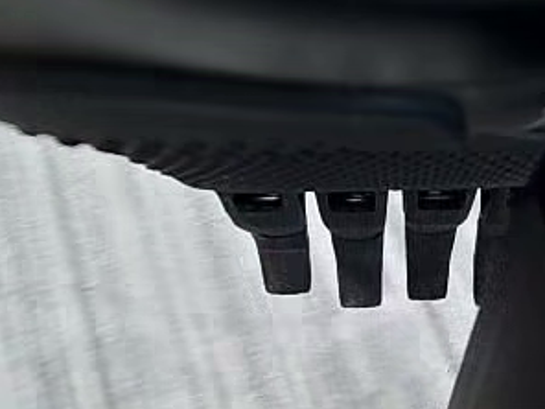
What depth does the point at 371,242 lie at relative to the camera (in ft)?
0.499

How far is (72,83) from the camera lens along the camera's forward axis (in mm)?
65

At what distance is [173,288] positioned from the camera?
2.199 ft

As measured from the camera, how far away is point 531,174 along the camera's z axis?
0.068 metres

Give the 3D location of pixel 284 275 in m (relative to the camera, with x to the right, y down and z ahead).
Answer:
(0.003, 0.020, 0.159)

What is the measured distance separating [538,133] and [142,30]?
0.146ft

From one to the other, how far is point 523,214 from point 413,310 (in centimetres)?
57.2

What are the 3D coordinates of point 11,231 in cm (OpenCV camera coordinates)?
(-28.3, 3.4, 72.6)

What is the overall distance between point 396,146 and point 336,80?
1.3 cm

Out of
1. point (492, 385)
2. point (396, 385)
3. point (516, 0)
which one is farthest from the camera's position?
point (396, 385)

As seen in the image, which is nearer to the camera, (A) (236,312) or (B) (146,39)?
(B) (146,39)

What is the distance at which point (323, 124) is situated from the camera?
2.59 inches

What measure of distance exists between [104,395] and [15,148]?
1.028 ft

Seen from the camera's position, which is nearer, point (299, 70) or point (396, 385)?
point (299, 70)

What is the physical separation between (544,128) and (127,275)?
65.7 cm

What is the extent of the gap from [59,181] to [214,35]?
28.28 inches

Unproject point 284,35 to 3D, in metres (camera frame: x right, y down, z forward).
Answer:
(0.001, -0.016, 0.057)

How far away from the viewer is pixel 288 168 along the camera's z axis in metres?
0.084

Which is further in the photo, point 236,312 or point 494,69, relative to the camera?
point 236,312

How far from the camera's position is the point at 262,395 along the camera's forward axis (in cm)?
61.4

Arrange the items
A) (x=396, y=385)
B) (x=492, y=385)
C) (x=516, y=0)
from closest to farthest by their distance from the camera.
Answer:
(x=516, y=0) < (x=492, y=385) < (x=396, y=385)

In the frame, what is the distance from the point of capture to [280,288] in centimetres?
16.8

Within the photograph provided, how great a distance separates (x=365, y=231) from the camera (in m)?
0.143
